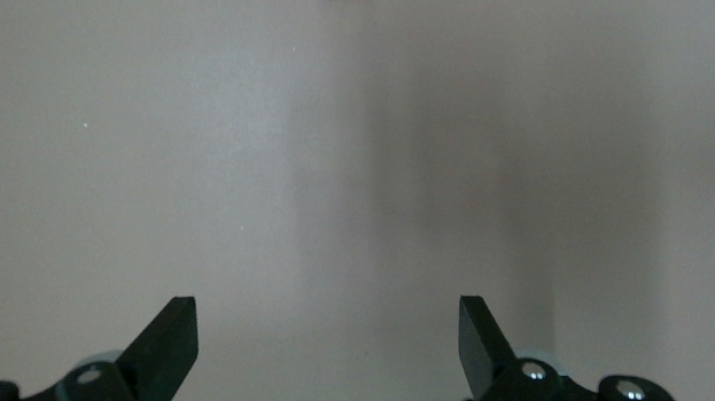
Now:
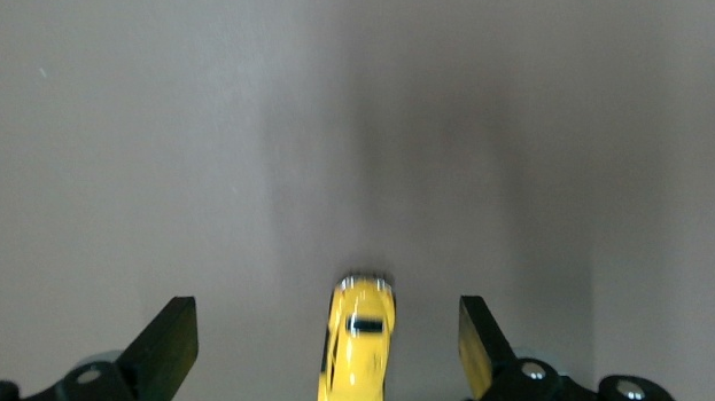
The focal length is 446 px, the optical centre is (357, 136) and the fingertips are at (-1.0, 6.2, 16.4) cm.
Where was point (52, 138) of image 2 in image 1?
[89, 178]
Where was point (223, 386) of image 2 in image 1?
[240, 396]
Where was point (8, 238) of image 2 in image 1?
[43, 262]
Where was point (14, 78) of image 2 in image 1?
[61, 130]
